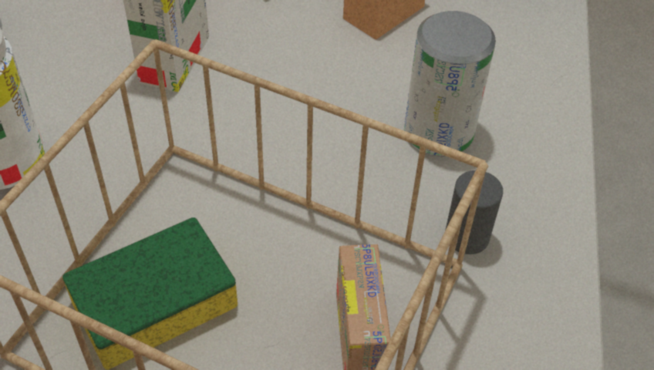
Please tell me the depth of the box at <361, 307> as seen from the camera. (in centimeters) Use a full sentence. -> The camera sees the box at <361, 307> at a depth of 62.2 cm.
Is it more than 36 cm from the camera to the can at <449, 79>? Return a boolean. -> True
The sponge at <153, 289> and pixel <547, 166>: which one is nearer to the camera? Use a full sentence. -> Measured from the camera, the closer of the sponge at <153, 289> and pixel <547, 166> is the sponge at <153, 289>.
How far does the camera sit from pixel <393, 14>? (in centimeters) Tell me briefly. -> In camera coordinates, pixel <393, 14> has a depth of 90.4 cm.
Please tell me the depth of pixel <476, 180> as seen from the camera. (in centimeters) Tell me briefly. -> The distance between the lens and pixel <476, 180> is 61.5 cm.
Give the 3D distance separating the can at <449, 79> and the box at <361, 307>. (in centimeters) Use a full sentence. -> The distance of the can at <449, 79> from the box at <361, 307> is about 21.9 cm.
Could you estimate how far pixel <102, 280> is from the camera? (in centimeters) Use a full sentence. -> As far as I can tell, pixel <102, 280> is 66.7 cm from the camera.
